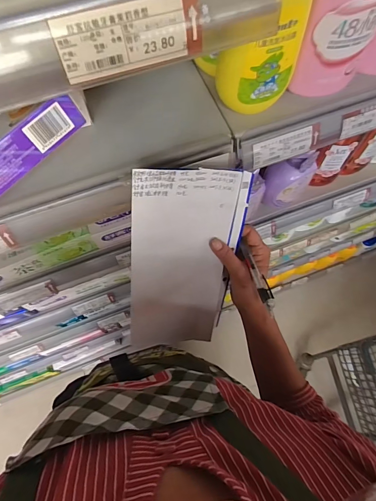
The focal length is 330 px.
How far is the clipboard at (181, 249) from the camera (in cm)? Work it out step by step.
Endpoints: (196, 168), (195, 341)
Real size ≈ 23.5 cm
Apparent size = √((196 - 195)² + (341 - 168)²) = 173 px
Depth = focal length × real size / apparent size = 330 × 23.5 / 173 = 44.8 cm
